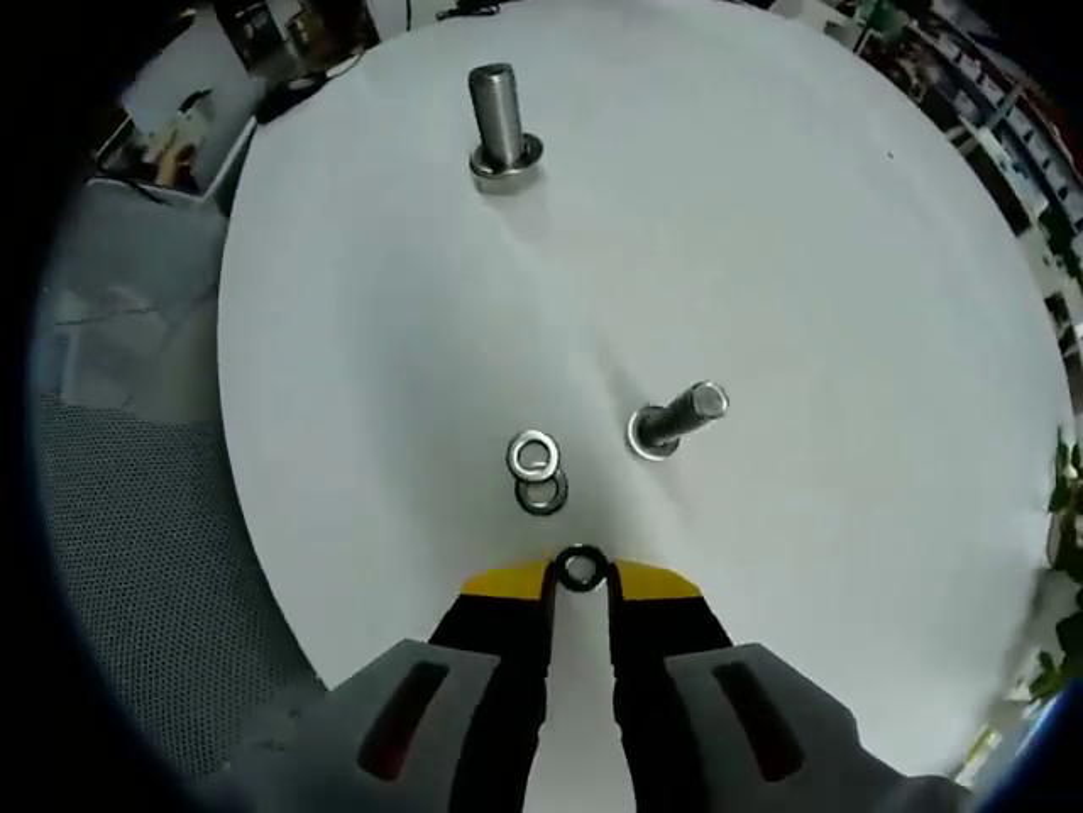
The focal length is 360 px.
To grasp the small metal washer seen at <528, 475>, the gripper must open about 1.8 centimeters.
